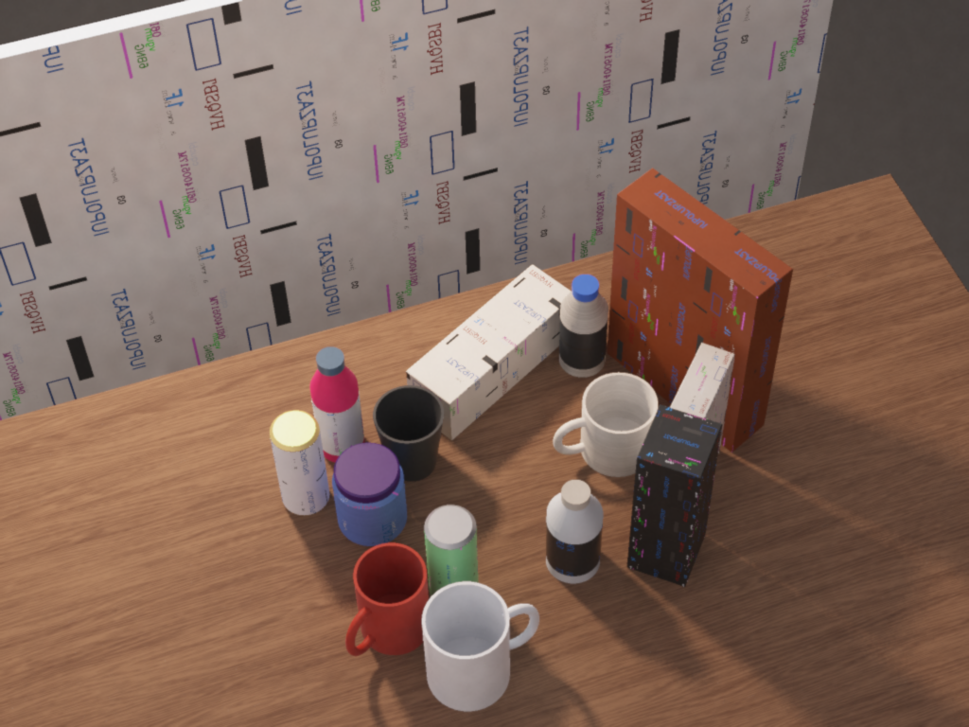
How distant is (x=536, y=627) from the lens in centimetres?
185.0

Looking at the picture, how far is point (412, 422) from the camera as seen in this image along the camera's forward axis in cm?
202.8

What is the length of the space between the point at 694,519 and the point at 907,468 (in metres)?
0.33

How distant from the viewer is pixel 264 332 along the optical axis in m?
2.48

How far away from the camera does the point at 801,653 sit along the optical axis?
74.24 inches

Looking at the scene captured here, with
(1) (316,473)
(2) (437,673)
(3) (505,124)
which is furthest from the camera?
(3) (505,124)

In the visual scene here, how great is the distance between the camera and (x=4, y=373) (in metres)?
2.36

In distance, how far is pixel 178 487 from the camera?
202.4 cm

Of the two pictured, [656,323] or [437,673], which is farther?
[656,323]

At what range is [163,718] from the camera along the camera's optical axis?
1.85 m

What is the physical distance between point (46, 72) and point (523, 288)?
0.59 metres

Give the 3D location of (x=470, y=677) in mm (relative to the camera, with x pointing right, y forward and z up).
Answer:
(-14, 1792, -312)

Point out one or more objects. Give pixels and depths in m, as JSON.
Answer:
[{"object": "box", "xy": [673, 494], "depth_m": 1.807}, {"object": "jar", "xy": [369, 494], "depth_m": 1.894}]

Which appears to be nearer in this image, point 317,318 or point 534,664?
point 534,664

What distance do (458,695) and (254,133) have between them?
75.3 centimetres

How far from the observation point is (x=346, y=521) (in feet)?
6.37

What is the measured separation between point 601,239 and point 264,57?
65.9 cm

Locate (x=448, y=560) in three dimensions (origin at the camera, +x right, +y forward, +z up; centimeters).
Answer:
(-3.7, 183.6, -20.1)
